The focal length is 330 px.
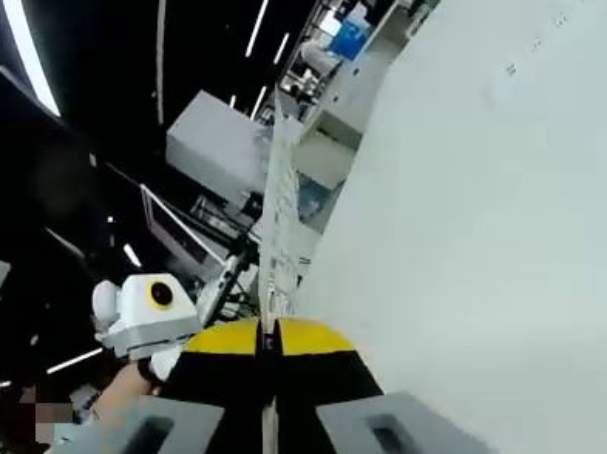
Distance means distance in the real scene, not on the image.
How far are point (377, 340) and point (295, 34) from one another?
19.051ft

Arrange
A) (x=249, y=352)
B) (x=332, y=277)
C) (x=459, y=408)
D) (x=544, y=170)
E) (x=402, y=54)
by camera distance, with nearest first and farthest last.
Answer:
(x=249, y=352), (x=459, y=408), (x=544, y=170), (x=332, y=277), (x=402, y=54)

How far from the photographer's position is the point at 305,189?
3.933 meters

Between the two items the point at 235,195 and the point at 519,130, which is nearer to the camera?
the point at 519,130

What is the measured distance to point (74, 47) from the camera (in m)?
1.883

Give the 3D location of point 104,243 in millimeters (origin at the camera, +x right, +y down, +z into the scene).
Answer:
(-562, 65, 812)

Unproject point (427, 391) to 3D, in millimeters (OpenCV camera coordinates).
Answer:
(88, 118, 199)

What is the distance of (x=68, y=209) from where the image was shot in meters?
0.743

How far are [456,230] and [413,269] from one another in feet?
0.197

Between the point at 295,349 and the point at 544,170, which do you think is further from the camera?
the point at 544,170

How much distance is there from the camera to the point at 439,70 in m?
0.495

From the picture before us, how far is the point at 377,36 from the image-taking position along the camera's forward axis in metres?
2.224

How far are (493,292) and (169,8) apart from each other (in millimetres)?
3639

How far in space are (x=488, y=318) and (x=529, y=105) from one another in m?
0.188

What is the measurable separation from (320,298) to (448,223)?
0.843 ft

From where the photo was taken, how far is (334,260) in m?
0.537

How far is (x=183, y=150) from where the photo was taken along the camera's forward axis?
424.6cm

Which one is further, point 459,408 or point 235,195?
point 235,195

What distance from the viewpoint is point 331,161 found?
3.578 meters

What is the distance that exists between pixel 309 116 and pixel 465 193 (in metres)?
3.387

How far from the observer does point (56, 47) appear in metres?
1.697

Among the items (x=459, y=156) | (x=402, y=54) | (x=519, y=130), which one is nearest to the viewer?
(x=519, y=130)

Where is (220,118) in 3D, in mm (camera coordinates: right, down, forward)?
(-1156, -1504, 4265)
